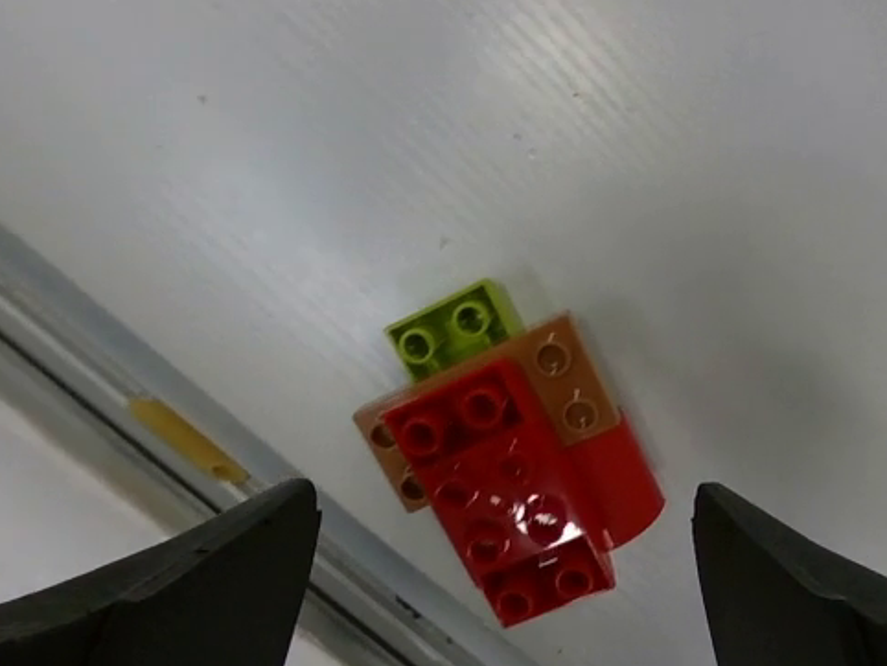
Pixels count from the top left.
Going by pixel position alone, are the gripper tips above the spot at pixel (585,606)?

yes

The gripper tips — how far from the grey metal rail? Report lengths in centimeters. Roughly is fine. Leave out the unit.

11

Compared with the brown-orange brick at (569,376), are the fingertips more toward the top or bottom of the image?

bottom

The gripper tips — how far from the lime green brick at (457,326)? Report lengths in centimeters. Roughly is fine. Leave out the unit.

5

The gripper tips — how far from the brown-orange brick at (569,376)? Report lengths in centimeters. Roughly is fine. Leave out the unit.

4

